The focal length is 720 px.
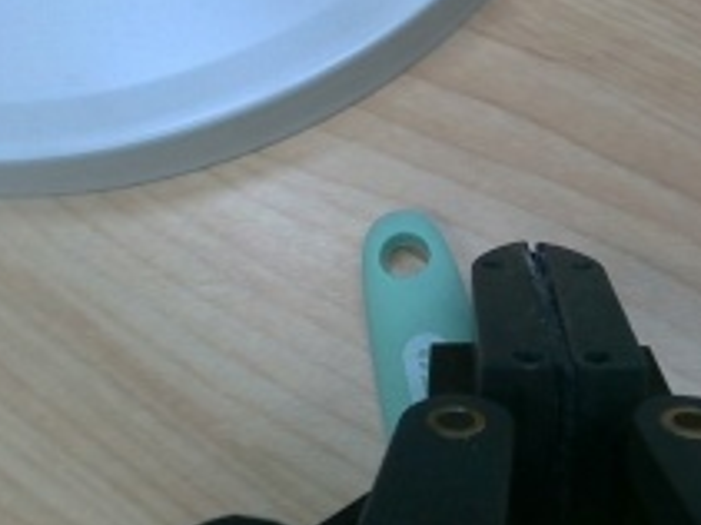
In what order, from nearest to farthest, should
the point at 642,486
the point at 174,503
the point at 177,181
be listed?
1. the point at 642,486
2. the point at 174,503
3. the point at 177,181

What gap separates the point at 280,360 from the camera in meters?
0.12

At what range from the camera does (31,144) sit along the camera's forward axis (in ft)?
0.43

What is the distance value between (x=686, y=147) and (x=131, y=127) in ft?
0.32

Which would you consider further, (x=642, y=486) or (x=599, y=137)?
(x=599, y=137)

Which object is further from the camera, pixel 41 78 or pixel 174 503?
pixel 41 78

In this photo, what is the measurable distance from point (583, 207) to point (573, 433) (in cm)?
5.8

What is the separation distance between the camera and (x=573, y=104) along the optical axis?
5.03 inches

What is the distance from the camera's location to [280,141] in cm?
13.6

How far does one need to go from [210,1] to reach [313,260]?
53mm

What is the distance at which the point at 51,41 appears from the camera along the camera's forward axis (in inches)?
5.53

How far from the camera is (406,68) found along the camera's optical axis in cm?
13.5

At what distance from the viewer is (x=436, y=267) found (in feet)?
0.40

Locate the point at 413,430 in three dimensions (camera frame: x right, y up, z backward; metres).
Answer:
(0.006, -0.016, -0.068)

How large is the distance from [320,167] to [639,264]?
2.31 inches

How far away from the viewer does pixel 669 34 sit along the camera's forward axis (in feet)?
0.42

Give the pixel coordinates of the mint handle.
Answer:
[406,310]

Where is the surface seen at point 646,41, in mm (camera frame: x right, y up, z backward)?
(56, 42, -129)
